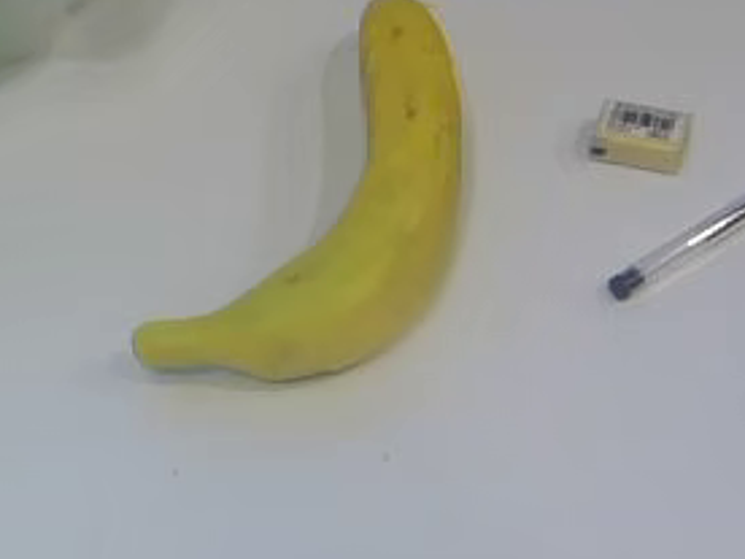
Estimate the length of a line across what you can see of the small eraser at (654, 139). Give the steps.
Actual size ~ 3.3 cm
Edges: (595, 127), (687, 146)
Size in pixels = sqrt((687 - 595)**2 + (146 - 127)**2) = 94 px
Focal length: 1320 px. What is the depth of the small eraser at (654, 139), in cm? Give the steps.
Distance = focal length * actual size / size in pixels = 1320 * 3.3 / 94 = 46.3 cm
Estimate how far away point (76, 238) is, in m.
0.480
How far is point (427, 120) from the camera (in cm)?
44.9
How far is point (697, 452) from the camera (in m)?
0.407
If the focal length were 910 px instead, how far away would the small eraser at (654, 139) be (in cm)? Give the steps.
Distance = focal length * actual size / size in pixels = 910 * 3.3 / 94 = 31.9 cm
